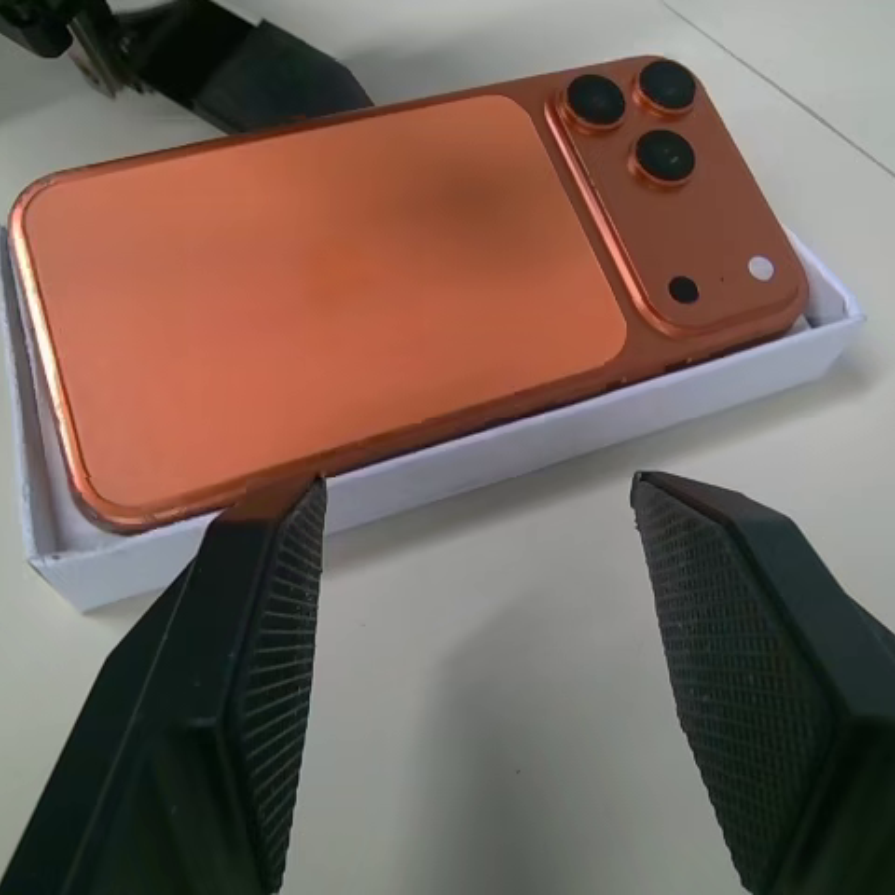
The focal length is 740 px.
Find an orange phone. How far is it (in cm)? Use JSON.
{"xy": [332, 297], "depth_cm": 14.7}
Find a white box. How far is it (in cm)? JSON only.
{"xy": [96, 567], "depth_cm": 12.8}
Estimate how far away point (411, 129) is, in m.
0.167
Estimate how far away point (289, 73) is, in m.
0.217
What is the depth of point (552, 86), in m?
0.177
